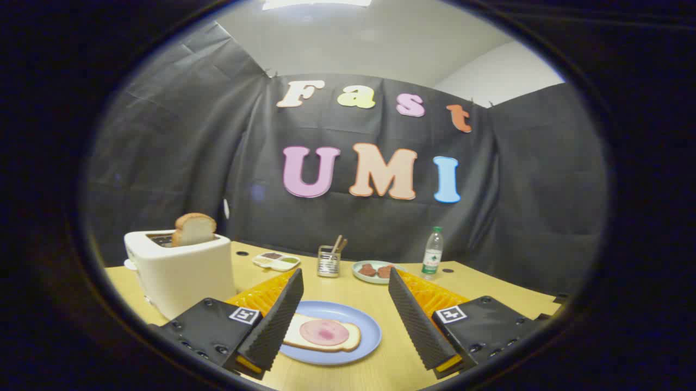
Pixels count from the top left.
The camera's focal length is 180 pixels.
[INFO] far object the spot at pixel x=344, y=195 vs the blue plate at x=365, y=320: The spot at pixel x=344, y=195.
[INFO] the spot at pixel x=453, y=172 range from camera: 101.9 cm.
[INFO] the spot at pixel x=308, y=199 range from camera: 91.4 cm.
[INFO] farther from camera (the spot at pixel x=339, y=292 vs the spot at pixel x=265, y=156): The spot at pixel x=265, y=156.
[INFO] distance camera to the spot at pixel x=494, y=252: 93.9 cm.
